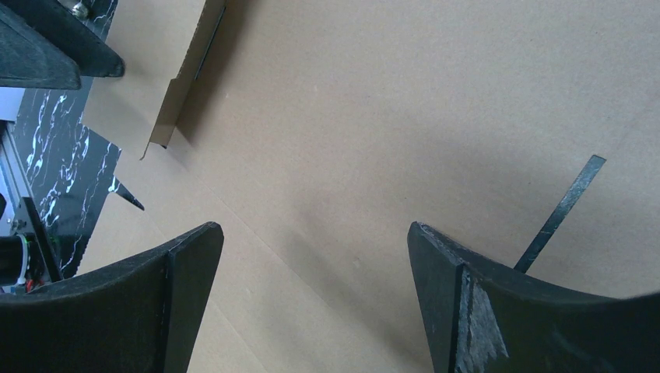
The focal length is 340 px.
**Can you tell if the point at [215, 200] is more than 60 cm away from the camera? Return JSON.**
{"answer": false}

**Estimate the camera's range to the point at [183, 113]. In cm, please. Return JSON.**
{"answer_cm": 27.1}

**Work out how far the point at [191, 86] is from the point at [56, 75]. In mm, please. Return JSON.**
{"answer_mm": 117}

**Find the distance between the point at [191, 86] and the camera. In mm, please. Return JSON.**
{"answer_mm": 268}

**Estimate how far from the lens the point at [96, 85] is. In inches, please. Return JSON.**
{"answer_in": 9.2}

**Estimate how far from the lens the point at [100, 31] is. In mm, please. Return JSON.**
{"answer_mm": 384}

